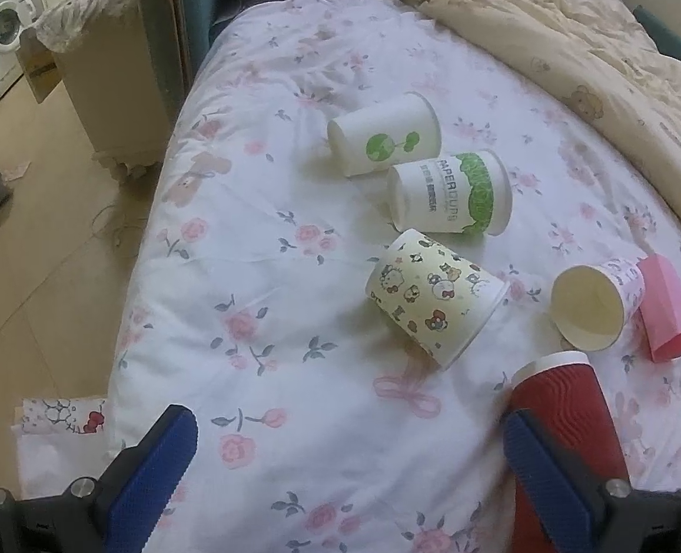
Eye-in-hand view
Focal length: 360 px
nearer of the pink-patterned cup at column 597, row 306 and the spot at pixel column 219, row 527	spot at pixel column 219, row 527
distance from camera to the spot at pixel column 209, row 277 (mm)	233
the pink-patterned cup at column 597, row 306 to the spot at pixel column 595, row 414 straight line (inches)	3.7
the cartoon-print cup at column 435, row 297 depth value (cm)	19.6
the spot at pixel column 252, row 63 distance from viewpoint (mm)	372
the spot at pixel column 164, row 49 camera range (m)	0.373
